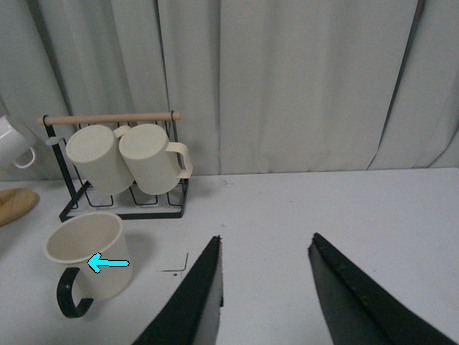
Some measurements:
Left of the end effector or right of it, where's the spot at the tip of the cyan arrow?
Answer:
Left
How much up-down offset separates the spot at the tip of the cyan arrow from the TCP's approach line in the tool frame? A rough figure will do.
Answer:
Down 18 centimeters
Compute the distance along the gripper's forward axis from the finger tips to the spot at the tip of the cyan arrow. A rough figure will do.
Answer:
Approximately 16 centimeters
